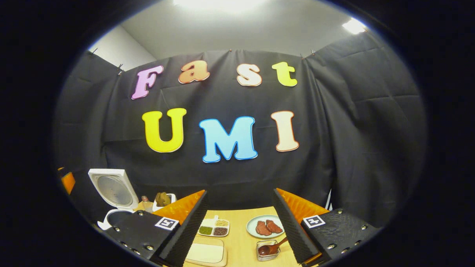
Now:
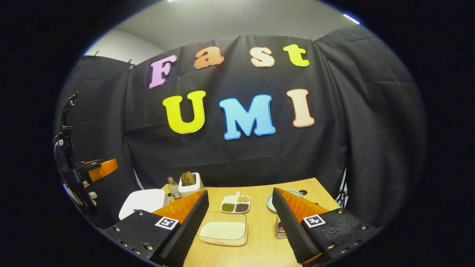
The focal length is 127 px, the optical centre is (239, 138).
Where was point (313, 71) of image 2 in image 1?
[300, 91]
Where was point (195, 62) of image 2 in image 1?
[180, 76]
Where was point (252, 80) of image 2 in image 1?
[236, 100]
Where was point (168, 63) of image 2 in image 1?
[153, 74]
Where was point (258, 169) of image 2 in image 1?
[238, 194]
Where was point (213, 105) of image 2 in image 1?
[193, 125]
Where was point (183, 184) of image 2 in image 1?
[158, 204]
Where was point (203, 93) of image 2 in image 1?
[184, 111]
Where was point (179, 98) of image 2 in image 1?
[159, 114]
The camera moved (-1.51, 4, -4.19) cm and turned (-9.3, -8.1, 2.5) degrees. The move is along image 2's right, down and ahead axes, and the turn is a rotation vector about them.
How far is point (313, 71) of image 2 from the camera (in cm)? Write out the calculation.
Same point in image 1: (300, 91)
Lens distortion: too large to triangulate
Depth ≈ 77.2 cm
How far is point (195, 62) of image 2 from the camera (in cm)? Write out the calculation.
Same point in image 1: (180, 76)
Lens distortion: too large to triangulate
Depth ≈ 79.1 cm
